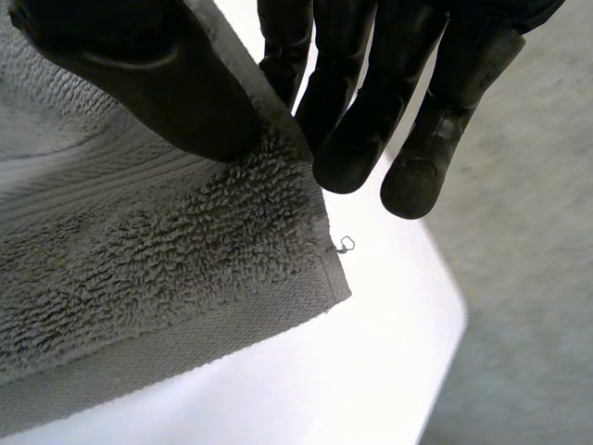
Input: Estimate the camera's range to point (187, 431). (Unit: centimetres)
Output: 25.4
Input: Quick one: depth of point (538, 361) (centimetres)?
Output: 61.7
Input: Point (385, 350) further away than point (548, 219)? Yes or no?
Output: no
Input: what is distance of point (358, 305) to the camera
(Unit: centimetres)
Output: 43.5
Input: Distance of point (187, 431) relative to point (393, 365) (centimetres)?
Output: 27.3
